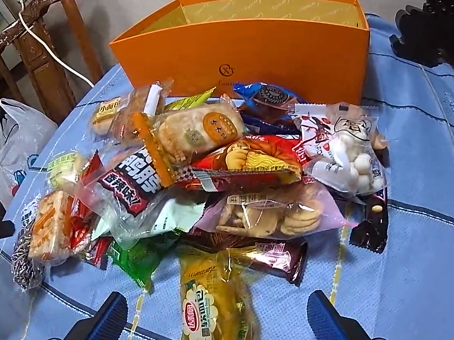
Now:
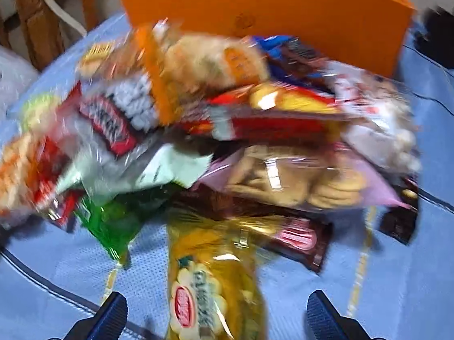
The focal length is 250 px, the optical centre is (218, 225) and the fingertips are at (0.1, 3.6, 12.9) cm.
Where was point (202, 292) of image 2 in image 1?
[202, 305]
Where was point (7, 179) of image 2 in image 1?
[46, 229]
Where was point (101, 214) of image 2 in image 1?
[128, 254]
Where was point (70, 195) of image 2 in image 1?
[101, 241]
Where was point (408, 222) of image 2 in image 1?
[379, 233]
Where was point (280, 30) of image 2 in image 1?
[257, 74]
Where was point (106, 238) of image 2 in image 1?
[133, 272]
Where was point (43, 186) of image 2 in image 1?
[77, 234]
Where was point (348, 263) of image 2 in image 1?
[324, 274]
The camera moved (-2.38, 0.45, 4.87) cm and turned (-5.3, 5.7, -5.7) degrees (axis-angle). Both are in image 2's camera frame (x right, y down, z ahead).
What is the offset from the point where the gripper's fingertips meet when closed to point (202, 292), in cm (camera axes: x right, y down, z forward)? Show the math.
In image 1: (202, 305)
Lens distortion: small
Without the rotation = (202, 305) rotated by (5.3, -5.7, 5.7) degrees = (171, 278)
Parallax in x = 171 - 202 = -31 px
Pixels from centre = 171 - 218 = -47 px
Depth = (focal length * move right - pixels from centre * move ahead) / parallax = (250 * (-2.38) - (-47) * 4.87) / (-31) = (-595 - (-228.89)) / (-31) = -366.11 / (-31) = 11.8 cm
Right of the camera = (x - centre x) * depth / focal length = (202 - 218) * 11.8 / 250 = -0.8 cm
Down from the camera = (y - centre y) * depth / focal length = (292 - 225) * 11.8 / 250 = 3.2 cm
From the fingertips = (right, down, depth) - fingertips = (-0.8, 3.2, 11.8) - (0.1, 3.6, 12.9) = (-0.9, -0.4, -1.1) cm
Would the fingertips close on that exact spot? yes
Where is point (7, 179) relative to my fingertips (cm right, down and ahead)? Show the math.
In image 1: (46, 229)
Lens distortion: too large to triangulate
Depth: about 15.7 cm
Right of the camera: about -18.5 cm
Down from the camera: about -4.0 cm
From the fingertips = (right, down, depth) - fingertips = (-18.5, -4.0, 15.7) - (0.1, 3.6, 12.9) = (-18.6, -7.6, 2.8) cm
Would the fingertips close on that exact spot? no
